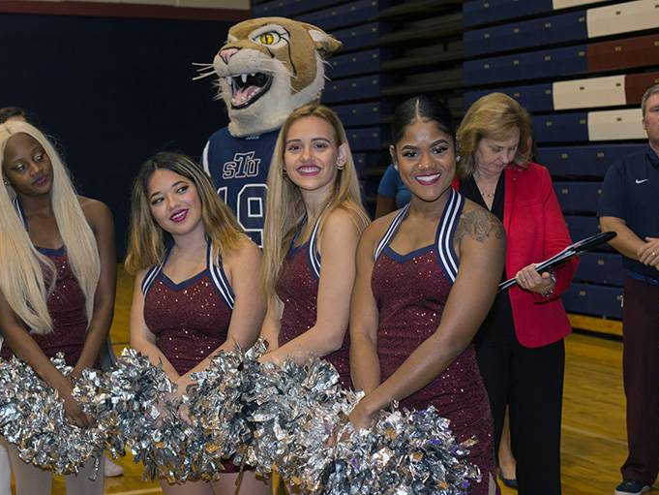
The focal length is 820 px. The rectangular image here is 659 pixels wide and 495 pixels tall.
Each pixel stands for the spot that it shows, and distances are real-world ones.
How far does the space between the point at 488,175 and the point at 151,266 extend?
1.08 m

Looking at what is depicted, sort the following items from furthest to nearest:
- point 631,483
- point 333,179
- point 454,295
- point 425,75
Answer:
1. point 425,75
2. point 631,483
3. point 333,179
4. point 454,295

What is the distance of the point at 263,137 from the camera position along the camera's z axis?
3151 mm

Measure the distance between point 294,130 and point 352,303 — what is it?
0.52m

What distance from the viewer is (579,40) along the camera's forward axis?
6.12m

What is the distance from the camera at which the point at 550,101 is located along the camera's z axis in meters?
6.32

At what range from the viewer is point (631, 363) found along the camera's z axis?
325cm

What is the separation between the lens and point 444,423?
154 centimetres

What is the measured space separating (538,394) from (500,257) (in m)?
0.86

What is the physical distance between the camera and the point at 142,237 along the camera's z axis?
2276 millimetres

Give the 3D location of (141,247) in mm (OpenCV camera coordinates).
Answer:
(-523, 0, 2274)

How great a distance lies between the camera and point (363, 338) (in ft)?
5.96

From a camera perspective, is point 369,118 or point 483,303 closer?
point 483,303

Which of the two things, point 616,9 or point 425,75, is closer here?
point 616,9

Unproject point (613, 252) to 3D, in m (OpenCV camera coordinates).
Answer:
(2.08, 0.04, 6.03)

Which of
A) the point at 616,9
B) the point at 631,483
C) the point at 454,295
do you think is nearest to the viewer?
the point at 454,295

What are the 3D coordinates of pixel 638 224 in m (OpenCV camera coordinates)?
(1.24, -0.09, 3.31)

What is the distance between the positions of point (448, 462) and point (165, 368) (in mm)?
884

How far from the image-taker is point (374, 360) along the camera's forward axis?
178 cm

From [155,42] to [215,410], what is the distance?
10516 mm

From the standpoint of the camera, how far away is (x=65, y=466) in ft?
7.02

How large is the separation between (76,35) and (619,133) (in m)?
7.84

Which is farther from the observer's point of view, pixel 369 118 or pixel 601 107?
pixel 369 118
